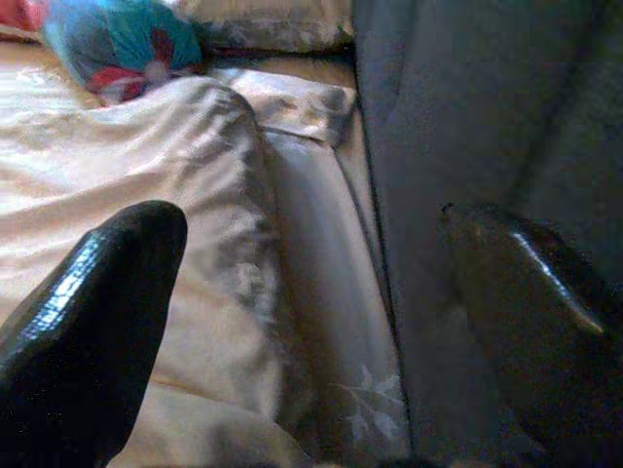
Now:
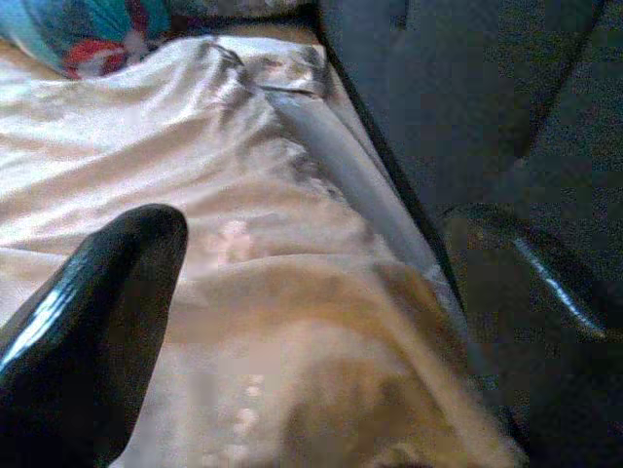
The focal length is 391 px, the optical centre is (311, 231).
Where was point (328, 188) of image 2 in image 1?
[254, 281]
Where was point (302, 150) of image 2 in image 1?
[248, 226]
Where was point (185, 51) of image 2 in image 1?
[183, 91]
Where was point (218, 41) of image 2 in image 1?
[241, 77]
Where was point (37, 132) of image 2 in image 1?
[19, 161]
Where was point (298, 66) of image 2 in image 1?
[314, 112]
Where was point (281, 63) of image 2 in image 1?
[297, 106]
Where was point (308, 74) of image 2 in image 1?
[322, 121]
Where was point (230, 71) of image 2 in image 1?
[217, 119]
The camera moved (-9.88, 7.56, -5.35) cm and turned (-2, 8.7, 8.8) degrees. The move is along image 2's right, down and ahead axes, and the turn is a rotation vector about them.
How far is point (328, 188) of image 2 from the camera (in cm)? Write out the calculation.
Match in image 1: (254, 281)
Lens distortion: small
Without the rotation = (254, 281) rotated by (2, -8.7, -8.8) degrees = (200, 282)
Disparity in x = 200 - 328 = -128 px
Pixels from centre = 200 - 311 = -111 px
Depth = (focal length * move right - pixels from centre * move ahead) / disparity = (391 * (-9.88) - (-111) * (-5.35)) / (-128) = (-3863.08 - 593.85) / (-128) = -4456.93 / (-128) = 34.8 cm
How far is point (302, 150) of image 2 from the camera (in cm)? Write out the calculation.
Match in image 1: (248, 226)
Lens distortion: small
Without the rotation = (248, 226) rotated by (2, -8.7, -8.8) degrees = (184, 227)
Disparity in x = 184 - 302 = -118 px
Pixels from centre = 184 - 311 = -127 px
Depth = (focal length * move right - pixels from centre * move ahead) / disparity = (391 * (-9.88) - (-127) * (-5.35)) / (-118) = (-3863.08 - 679.45) / (-118) = -4542.53 / (-118) = 38.5 cm
